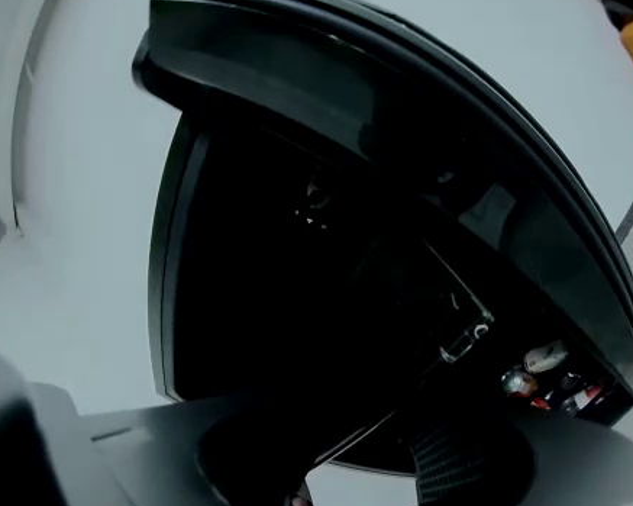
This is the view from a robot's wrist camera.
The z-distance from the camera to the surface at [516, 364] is 377 millimetres.
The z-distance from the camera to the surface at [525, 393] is 319 millimetres.
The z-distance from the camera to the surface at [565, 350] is 289 millimetres.
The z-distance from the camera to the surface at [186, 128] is 121 millimetres.
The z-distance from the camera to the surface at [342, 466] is 237 millimetres.
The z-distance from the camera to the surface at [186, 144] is 128 millimetres.
